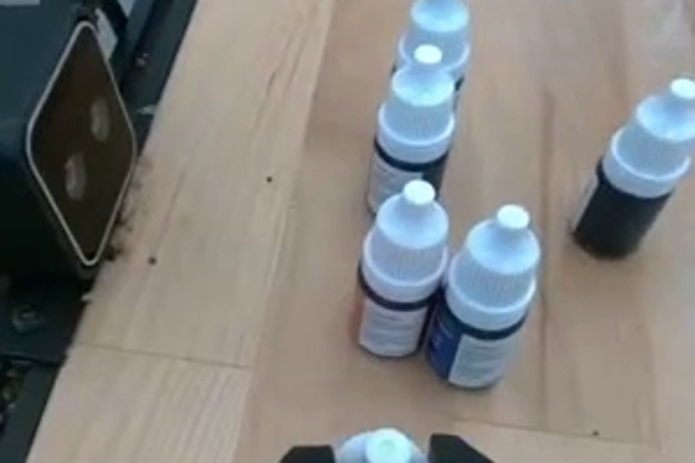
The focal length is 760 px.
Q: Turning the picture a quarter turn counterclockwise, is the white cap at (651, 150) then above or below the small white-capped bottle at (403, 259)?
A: above
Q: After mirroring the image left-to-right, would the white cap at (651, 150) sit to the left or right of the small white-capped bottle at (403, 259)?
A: left
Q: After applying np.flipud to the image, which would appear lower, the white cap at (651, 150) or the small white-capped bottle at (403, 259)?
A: the white cap
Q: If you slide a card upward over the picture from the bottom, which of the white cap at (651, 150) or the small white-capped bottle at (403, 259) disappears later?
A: the white cap
